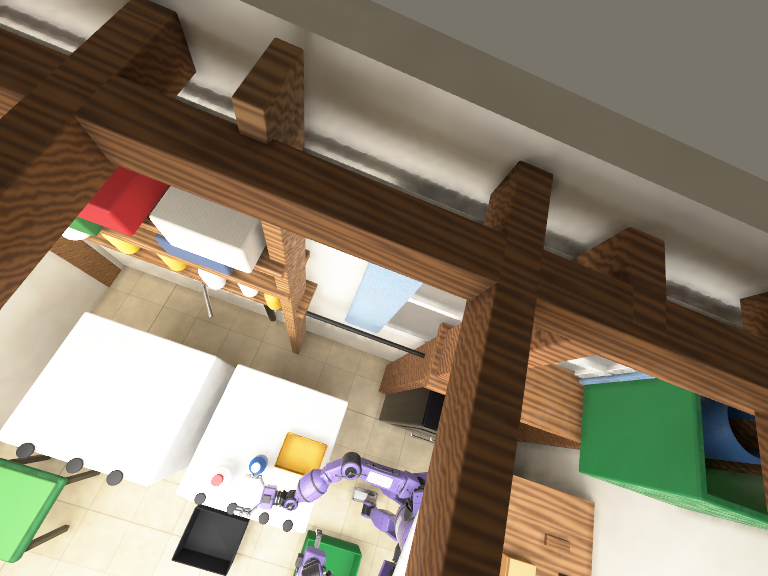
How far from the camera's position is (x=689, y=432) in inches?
50.37

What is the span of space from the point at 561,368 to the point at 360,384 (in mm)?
1757

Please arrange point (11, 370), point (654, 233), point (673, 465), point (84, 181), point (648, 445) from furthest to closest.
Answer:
point (11, 370) → point (648, 445) → point (673, 465) → point (654, 233) → point (84, 181)

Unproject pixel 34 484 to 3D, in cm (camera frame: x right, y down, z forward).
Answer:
(-207.5, 116.7, 199.0)

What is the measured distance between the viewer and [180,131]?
616 mm

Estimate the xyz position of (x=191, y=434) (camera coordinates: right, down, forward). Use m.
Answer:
(-1.186, 0.902, 2.064)

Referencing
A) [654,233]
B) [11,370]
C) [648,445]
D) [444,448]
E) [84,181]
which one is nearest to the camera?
[444,448]

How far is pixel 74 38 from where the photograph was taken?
33.77 inches

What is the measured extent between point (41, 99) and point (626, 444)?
85.70 inches

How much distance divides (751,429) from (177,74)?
100.03 inches

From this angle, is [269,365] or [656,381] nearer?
[656,381]

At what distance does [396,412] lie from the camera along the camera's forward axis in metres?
2.49

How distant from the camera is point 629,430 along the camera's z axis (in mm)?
1515

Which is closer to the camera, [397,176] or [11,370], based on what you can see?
[397,176]

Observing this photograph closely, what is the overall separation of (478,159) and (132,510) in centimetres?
325.5

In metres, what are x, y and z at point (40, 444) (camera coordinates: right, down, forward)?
(-1.720, 0.784, 1.678)

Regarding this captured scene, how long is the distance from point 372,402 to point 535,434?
1438mm

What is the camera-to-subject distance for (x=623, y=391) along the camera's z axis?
1.62 metres

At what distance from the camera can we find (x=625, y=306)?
698 millimetres

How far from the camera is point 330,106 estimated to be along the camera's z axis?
806mm

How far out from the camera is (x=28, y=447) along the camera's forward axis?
1649mm

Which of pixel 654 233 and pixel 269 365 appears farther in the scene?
pixel 269 365

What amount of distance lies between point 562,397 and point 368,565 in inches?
81.94
